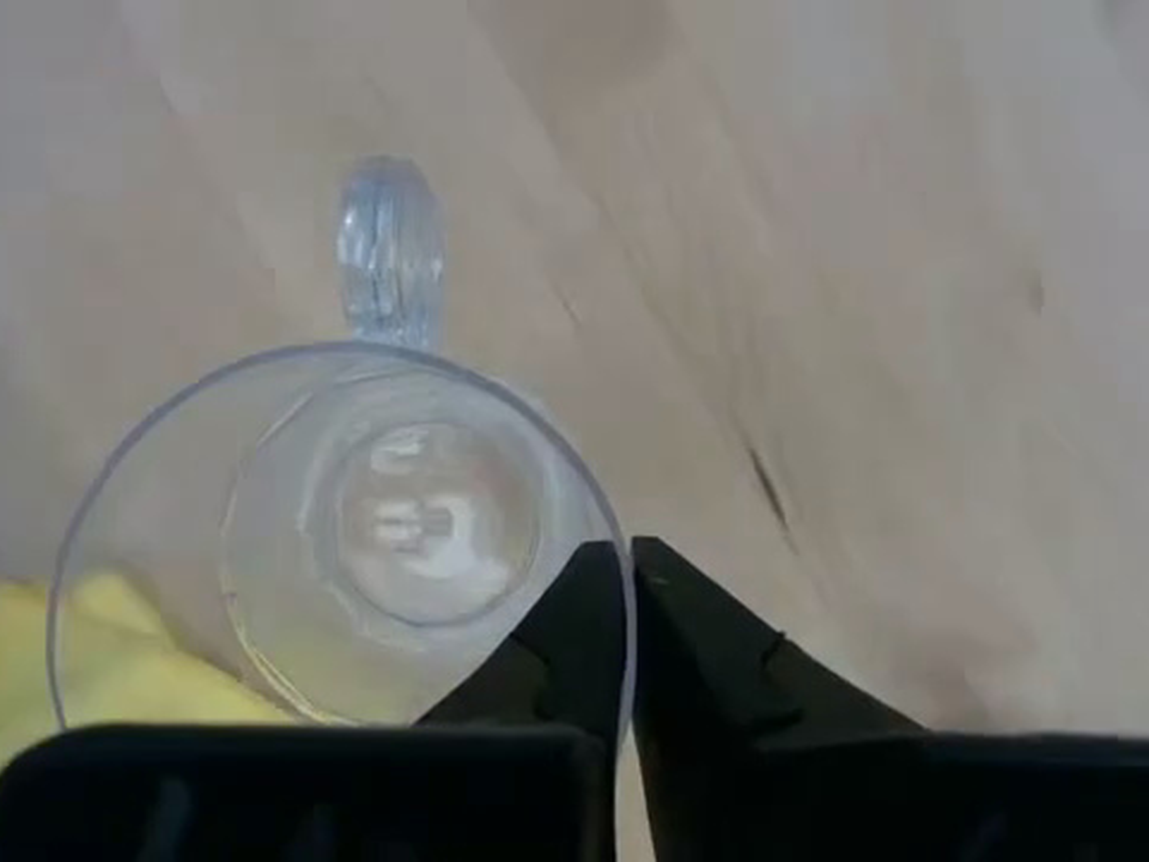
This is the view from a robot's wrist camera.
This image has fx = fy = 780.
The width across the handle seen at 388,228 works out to 34 millimetres.
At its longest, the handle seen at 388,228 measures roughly 57 millimetres.
